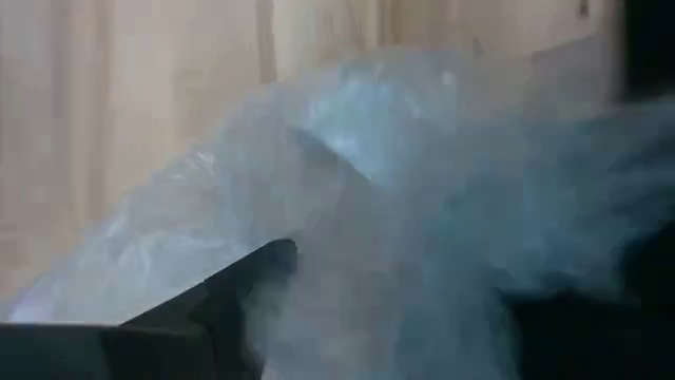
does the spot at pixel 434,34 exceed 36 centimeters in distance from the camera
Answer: no
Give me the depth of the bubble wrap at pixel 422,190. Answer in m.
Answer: around 0.138 meters
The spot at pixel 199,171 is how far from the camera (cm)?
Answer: around 13.8 centimeters
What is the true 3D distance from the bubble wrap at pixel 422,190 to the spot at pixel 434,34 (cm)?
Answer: around 7.6 centimeters
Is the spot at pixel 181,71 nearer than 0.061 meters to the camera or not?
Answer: no
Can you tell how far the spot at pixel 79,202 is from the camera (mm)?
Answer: around 132 millimeters
